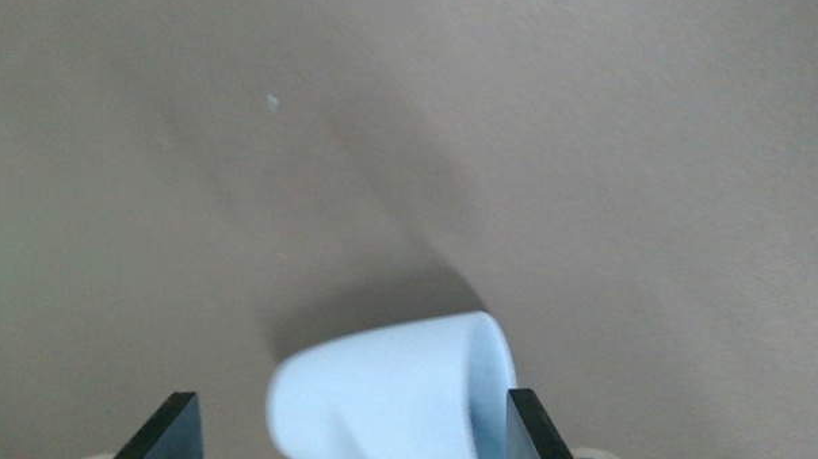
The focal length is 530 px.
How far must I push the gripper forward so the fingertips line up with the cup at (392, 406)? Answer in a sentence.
Only counting the approach direction, the cup at (392, 406) is forward of the fingertip plane by 53 millimeters.
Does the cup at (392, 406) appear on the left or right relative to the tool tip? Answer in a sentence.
For alignment with the cup at (392, 406), the direction of travel is right.
